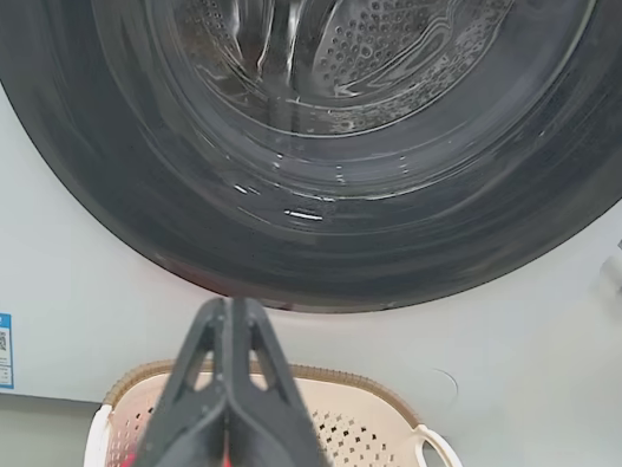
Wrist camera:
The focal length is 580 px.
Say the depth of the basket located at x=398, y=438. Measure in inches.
21.9
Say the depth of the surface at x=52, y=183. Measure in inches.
16.7
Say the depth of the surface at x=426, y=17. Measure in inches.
17.5
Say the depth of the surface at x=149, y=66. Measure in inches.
15.4
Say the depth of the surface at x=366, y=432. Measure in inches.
22.6
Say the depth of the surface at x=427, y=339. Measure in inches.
23.2
